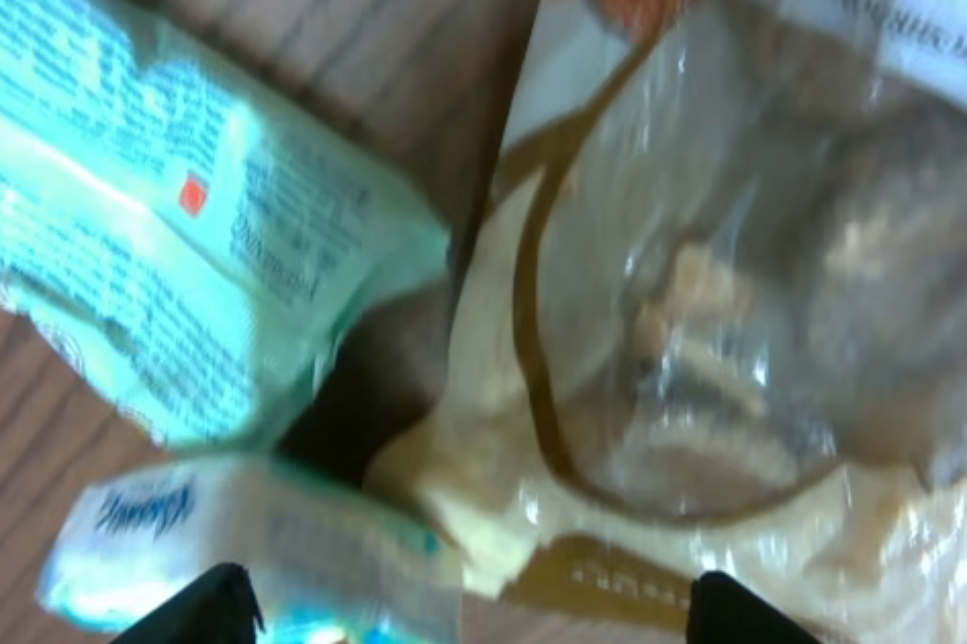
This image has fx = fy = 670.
[request] From the wrist camera, does the teal packet at 354,569 show up left or right of the gripper? Answer in JSON.
[reply] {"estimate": "left"}
[request] What is the forward (approach-axis) distance from the jaw tips to the teal packet at 354,569 in meters? Answer in JSON.
[reply] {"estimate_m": 0.030}
